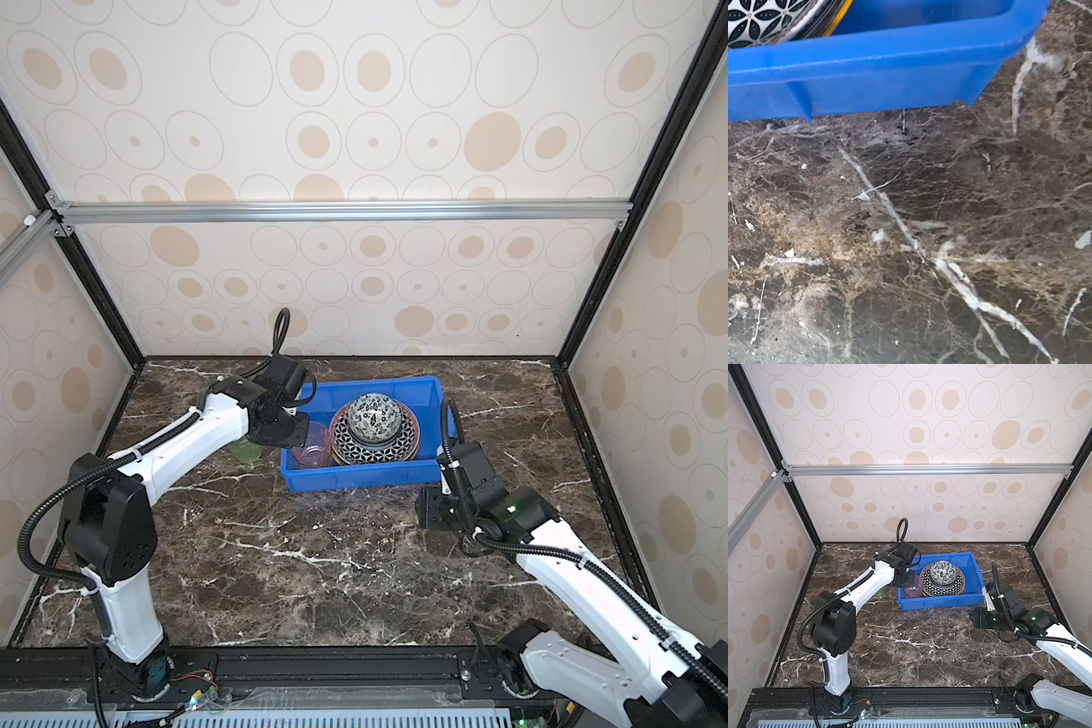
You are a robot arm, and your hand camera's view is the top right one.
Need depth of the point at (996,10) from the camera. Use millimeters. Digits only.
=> 175
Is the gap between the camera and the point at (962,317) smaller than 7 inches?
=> no
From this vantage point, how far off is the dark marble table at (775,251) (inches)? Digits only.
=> 9.0
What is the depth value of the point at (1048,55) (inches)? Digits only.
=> 10.1
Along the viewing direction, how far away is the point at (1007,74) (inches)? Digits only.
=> 10.0
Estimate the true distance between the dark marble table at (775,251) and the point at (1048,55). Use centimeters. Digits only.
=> 20.5
